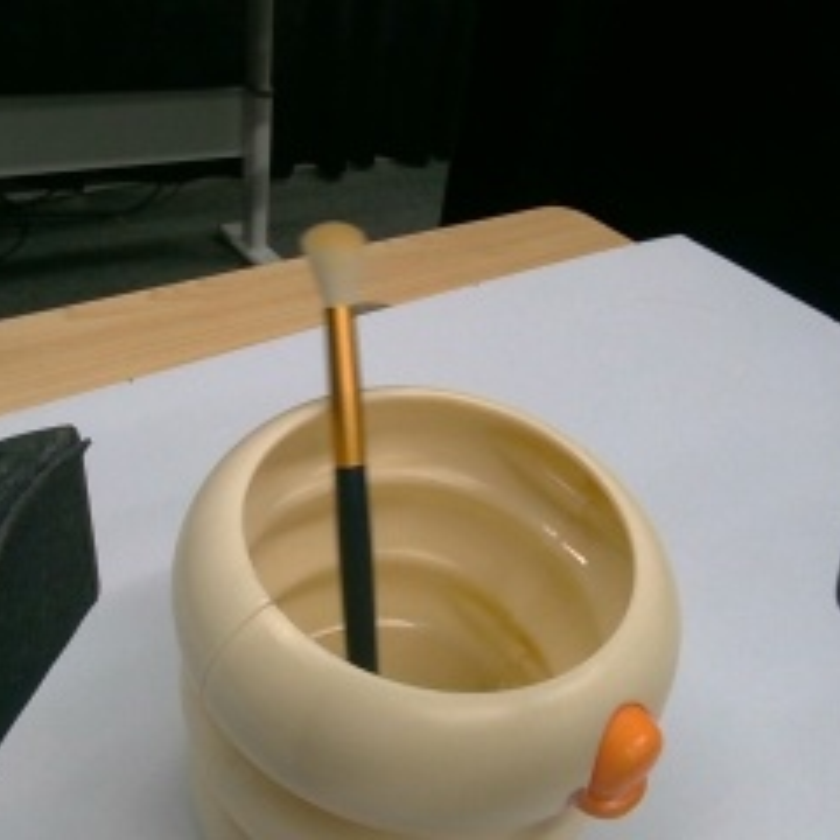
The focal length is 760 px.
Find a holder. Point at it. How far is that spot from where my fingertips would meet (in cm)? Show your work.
Where the fingertips would meet: pixel (453, 471), depth: about 11.4 cm
Holder: pixel (435, 719), depth: about 12.0 cm
Ahead = object depth - fingertip depth = 12.0 - 11.4 = 0.6 cm
Right of the fingertips: about -0.2 cm
Down from the fingertips: about 4.0 cm
Straight-line distance = sqrt(ahead^2 + right^2 + down^2) = sqrt(0.6^2 + (-0.2)^2 + 4.0^2) = 4.0 cm
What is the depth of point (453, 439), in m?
0.186
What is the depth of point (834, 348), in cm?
43.7
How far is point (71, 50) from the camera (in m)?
1.400
